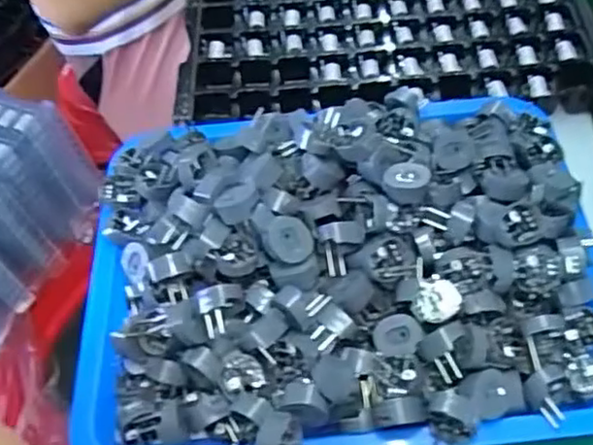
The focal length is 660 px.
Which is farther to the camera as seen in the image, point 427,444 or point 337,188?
point 337,188

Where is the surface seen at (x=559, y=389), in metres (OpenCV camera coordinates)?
(0.153, 0.097, 0.374)

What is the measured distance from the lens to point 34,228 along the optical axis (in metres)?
0.765

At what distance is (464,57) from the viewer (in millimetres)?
542

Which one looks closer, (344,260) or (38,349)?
(344,260)

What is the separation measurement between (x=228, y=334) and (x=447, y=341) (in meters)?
0.130

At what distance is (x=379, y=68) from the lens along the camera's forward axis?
1.811 feet

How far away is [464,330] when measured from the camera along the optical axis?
36.8cm

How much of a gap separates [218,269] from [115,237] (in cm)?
9.2

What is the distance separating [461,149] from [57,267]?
560 millimetres

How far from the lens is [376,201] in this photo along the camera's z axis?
0.419m

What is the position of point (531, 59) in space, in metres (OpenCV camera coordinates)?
(0.194, -0.134, 0.535)

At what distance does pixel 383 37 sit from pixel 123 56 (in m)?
0.428

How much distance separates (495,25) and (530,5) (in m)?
0.040

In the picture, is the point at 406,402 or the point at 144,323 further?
the point at 144,323

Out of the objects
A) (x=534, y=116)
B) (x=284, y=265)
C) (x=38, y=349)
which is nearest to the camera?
(x=284, y=265)

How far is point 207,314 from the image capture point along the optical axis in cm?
39.8

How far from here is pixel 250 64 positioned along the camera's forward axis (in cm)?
57.4

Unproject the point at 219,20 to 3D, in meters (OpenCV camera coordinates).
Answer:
(-0.068, -0.181, 0.606)

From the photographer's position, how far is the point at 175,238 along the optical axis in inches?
17.34

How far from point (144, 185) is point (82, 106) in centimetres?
59.6

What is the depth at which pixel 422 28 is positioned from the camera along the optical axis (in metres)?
0.570

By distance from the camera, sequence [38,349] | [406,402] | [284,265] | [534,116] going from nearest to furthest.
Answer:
[406,402]
[284,265]
[534,116]
[38,349]
